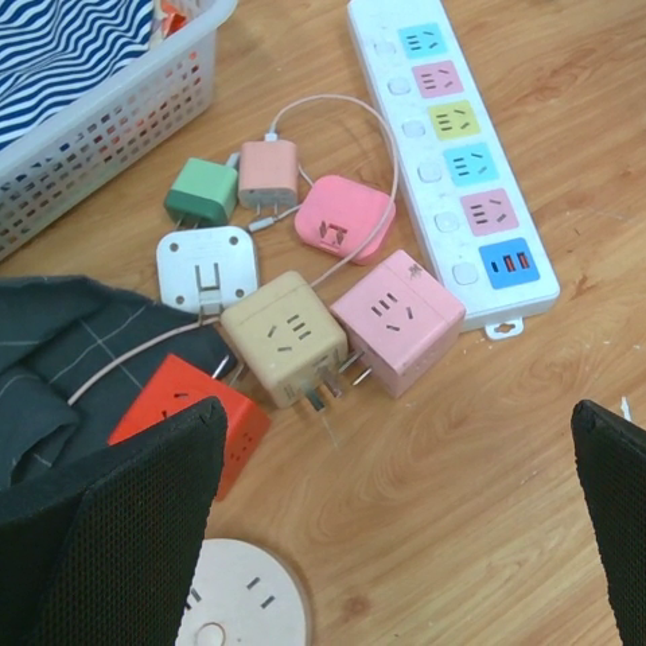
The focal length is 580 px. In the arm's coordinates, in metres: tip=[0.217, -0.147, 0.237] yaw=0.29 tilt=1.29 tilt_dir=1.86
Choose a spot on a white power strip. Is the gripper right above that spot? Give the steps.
White power strip: pixel (473, 221)
Spot straight below the gripper: (391, 509)
Error right in the picture ≈ 0.052 m
Error up in the picture ≈ 0.190 m
Picture right, in the arm's axes = (cos(yaw), sin(yaw)) = (cos(0.29), sin(0.29)) = (0.958, 0.286)
Picture up, in the arm's axes = (-sin(yaw), cos(yaw)) = (-0.286, 0.958)
Move = error right × picture right + error up × picture up = 0.052 × (0.958, 0.286) + 0.190 × (-0.286, 0.958) = (-0.005, 0.197) m
Target = tip + move = (0.217, -0.147) + (-0.005, 0.197) = (0.212, 0.050) m
Distance to move = √((-0.005)² + 0.197²) = 0.197 m
Lined up (within 0.02 m)? 0.197 ≥ 0.02, so no
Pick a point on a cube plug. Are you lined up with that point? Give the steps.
Cube plug: pixel (281, 329)
Spot straight below the gripper: (391, 509)
Error right in the picture ≈ -0.067 m
Error up in the picture ≈ 0.093 m
Picture right, in the arm's axes = (cos(yaw), sin(yaw)) = (cos(0.29), sin(0.29)) = (0.958, 0.286)
Picture up, in the arm's axes = (-sin(yaw), cos(yaw)) = (-0.286, 0.958)
Move = error right × picture right + error up × picture up = -0.067 × (0.958, 0.286) + 0.093 × (-0.286, 0.958) = (-0.091, 0.070) m
Target = tip + move = (0.217, -0.147) + (-0.091, 0.070) = (0.126, -0.077) m
Distance to move = √((-0.091)² + 0.070²) = 0.115 m
Lined up (within 0.02 m)? 0.115 ≥ 0.02, so no
